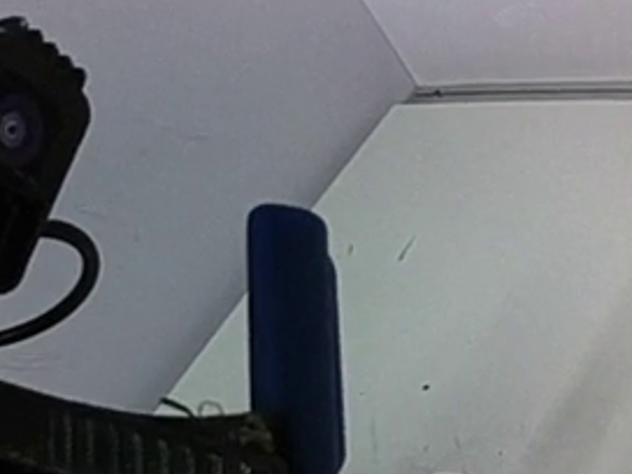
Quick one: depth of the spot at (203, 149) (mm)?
Its depth is about 737 mm.

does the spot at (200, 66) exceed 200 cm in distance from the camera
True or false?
false

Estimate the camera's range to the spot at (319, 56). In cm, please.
Approximately 81.3 cm.

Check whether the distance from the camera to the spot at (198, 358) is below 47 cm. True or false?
false

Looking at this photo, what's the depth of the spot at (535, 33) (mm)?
Around 714 mm.

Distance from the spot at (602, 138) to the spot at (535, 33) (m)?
It's about 0.151 m.

